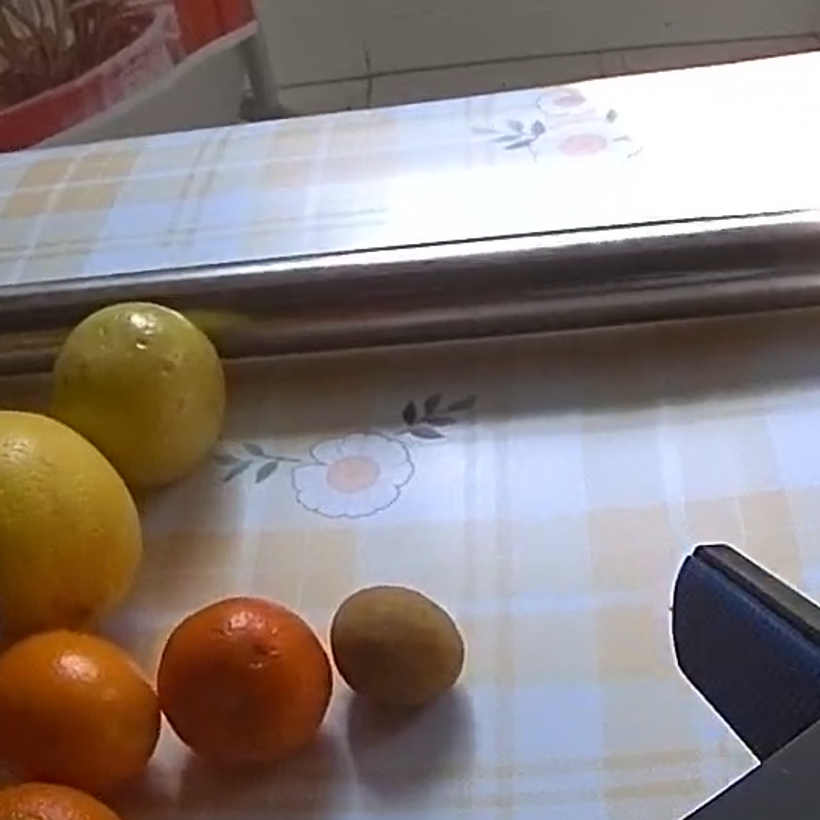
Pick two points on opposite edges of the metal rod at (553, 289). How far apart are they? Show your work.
Real size ≈ 2.7 cm
Endpoints: (548, 233), (557, 331)
Size in the image = √((557 − 548)² + (331 − 233)²) = 98 px
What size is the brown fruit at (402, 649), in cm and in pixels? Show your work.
Real size ≈ 2.9 cm
Endpoints: (333, 619), (460, 674)
Size in the image = √((460 − 333)² + (674 − 619)²) = 138 px
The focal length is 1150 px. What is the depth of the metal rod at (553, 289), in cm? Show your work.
Distance = focal length × real size ÷ size in the image = 1150 × 2.7 ÷ 98 = 31.7 cm
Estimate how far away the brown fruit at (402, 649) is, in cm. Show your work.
Distance = focal length × real size ÷ size in the image = 1150 × 2.9 ÷ 138 = 24.2 cm
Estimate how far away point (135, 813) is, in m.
0.225
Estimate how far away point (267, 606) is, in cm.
22.7
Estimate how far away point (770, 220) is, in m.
0.299
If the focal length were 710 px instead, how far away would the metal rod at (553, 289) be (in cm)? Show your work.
Distance = focal length × real size ÷ size in the image = 710 × 2.7 ÷ 98 = 19.6 cm
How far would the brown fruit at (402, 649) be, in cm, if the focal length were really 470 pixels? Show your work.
Distance = focal length × real size ÷ size in the image = 470 × 2.9 ÷ 138 = 9.9 cm
